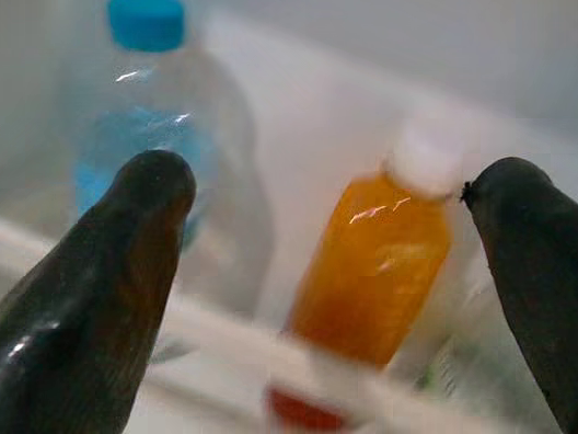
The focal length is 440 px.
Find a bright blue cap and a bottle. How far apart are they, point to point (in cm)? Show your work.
Bright blue cap: at (146, 18), depth ≈ 17.1 cm
Bottle: at (386, 239), depth ≈ 16.8 cm
Offset in the image plane ≈ 12.8 cm
Depth offset = 17.1 - 16.8 = 0.3 cm
Straight-line distance = √(offset in the image plane² + depth offset²) = √(12.8² + 0.3²) = 12.8 cm
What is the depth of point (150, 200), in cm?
7.7
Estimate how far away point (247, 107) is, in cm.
23.2
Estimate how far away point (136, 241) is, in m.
0.068
